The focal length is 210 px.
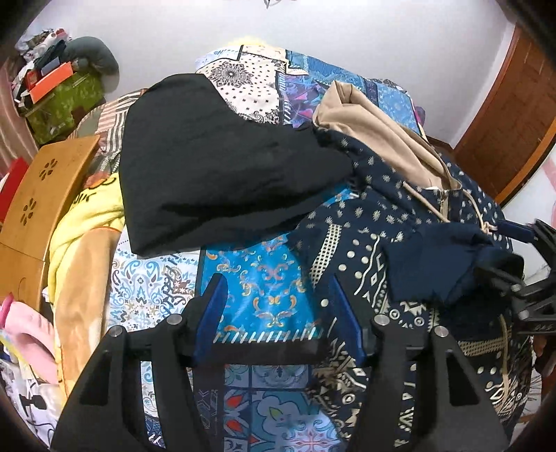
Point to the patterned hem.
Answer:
(421, 389)

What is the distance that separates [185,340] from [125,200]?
0.205 m

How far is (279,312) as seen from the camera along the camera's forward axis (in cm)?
23.0

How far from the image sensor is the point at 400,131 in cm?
28.7

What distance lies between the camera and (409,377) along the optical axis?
0.132 meters

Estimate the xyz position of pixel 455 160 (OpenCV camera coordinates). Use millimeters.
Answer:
(1803, -657, 1562)

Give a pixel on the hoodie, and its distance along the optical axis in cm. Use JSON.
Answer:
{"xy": [410, 216], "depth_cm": 25.8}

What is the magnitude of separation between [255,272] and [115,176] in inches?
10.20

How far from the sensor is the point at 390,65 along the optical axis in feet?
3.350

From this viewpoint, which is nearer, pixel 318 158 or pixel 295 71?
pixel 318 158

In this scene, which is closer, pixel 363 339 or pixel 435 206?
pixel 363 339

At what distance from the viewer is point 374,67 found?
3.470ft

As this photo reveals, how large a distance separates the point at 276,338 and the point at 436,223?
10.40 inches

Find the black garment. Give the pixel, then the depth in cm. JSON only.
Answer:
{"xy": [222, 163], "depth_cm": 20.5}

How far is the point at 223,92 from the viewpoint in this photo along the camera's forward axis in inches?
13.94

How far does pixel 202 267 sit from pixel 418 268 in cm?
25.8

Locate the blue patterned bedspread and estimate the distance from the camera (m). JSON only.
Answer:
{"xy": [263, 278], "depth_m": 0.248}

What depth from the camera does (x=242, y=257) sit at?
259mm

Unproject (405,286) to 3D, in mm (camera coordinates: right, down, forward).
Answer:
(140, 69, 201)

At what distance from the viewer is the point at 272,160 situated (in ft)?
0.731

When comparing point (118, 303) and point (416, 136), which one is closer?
point (118, 303)
